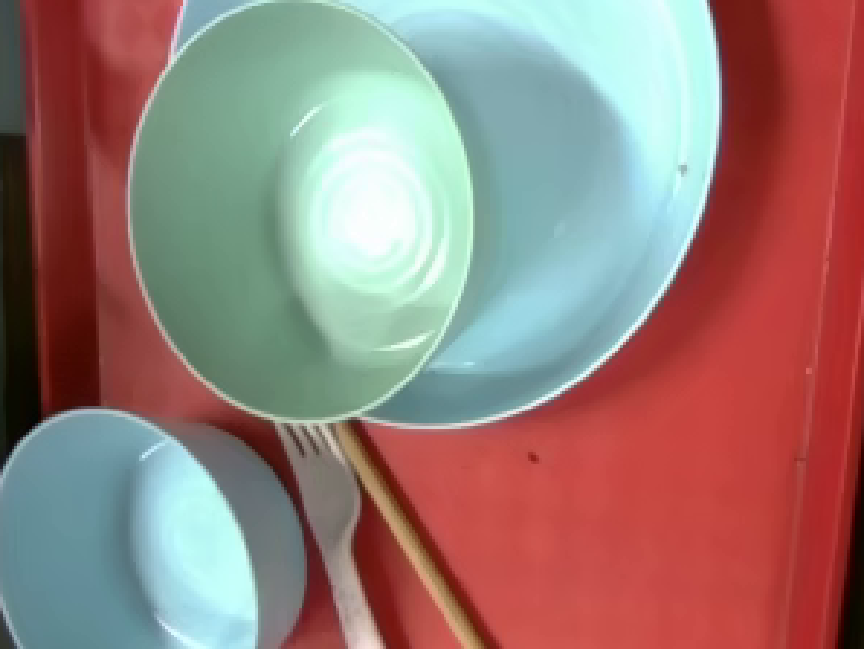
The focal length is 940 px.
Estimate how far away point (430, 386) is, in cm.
30.1
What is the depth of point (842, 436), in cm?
25.7
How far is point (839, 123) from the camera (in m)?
0.258
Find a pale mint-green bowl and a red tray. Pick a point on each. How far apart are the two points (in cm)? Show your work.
Pale mint-green bowl: pixel (300, 169), depth ≈ 31.3 cm
Red tray: pixel (633, 517), depth ≈ 29.7 cm
Difference in the image plane ≈ 15.9 cm
Depth difference = 31.3 - 29.7 = 1.6 cm
Total distance = √(difference in the image plane² + depth difference²) = √(15.9² + 1.6²) = 16.0 cm
